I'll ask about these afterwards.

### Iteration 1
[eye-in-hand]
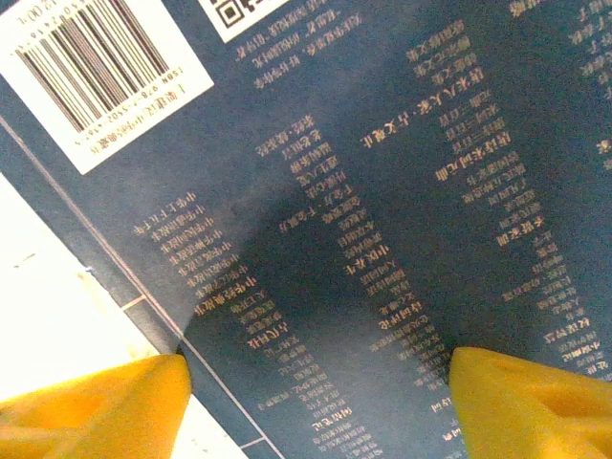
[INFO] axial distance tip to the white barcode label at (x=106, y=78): 11 millimeters

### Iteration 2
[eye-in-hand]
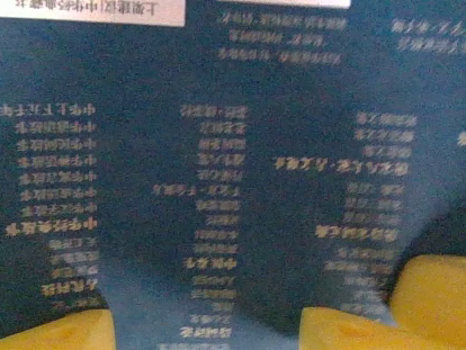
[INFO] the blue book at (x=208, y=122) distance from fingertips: 44 millimeters
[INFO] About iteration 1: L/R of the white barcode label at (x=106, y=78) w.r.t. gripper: left
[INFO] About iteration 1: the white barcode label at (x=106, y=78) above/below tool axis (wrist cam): 67 millimeters up
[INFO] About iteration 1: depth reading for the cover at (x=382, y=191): 81 millimeters
